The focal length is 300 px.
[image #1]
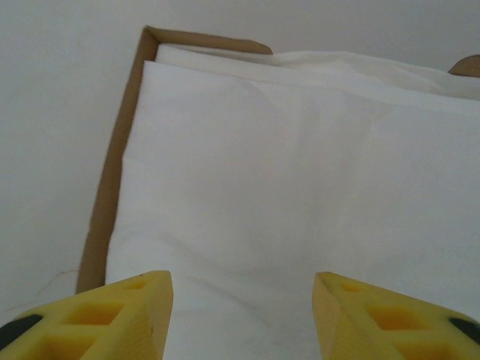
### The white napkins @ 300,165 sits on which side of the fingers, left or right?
right

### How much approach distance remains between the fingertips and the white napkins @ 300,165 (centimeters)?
5.7 cm

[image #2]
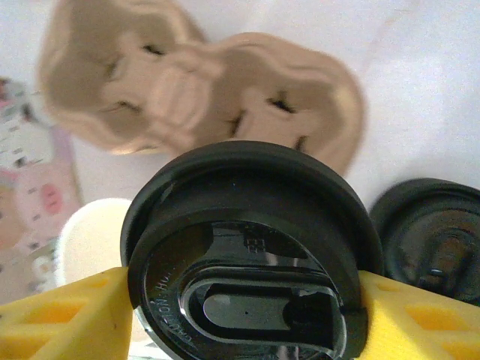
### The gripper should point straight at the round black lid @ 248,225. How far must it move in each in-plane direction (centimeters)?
right by 0.1 cm, up by 2.9 cm

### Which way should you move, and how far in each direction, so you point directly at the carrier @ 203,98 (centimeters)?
left by 2.4 cm, up by 3.6 cm

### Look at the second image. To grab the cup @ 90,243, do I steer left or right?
left

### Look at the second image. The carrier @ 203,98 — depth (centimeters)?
17.9 cm

